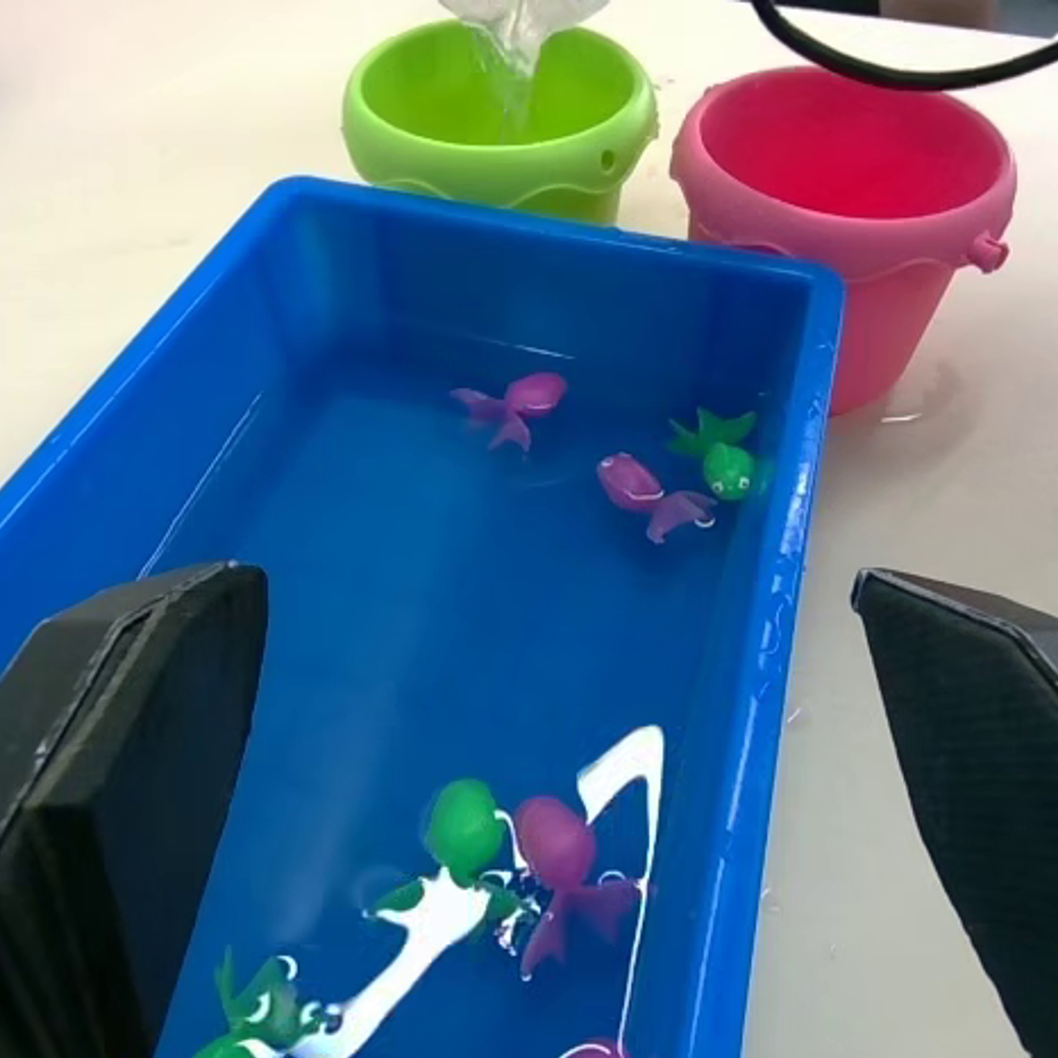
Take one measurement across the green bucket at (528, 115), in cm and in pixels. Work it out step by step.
Real span ≈ 10.9 cm
Edges: (349, 86), (651, 136)
Span in the image = √((651 − 349)² + (136 − 86)²) = 306 px
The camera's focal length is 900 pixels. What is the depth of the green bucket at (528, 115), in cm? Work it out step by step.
Distance from the camera = focal length × real span / span in the image = 900 × 10.9 / 306 = 32.1 cm
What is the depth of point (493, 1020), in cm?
19.8
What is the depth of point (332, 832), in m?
0.22
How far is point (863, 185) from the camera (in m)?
0.34
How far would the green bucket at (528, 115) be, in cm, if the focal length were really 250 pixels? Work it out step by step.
Distance from the camera = focal length × real span / span in the image = 250 × 10.9 / 306 = 8.9 cm
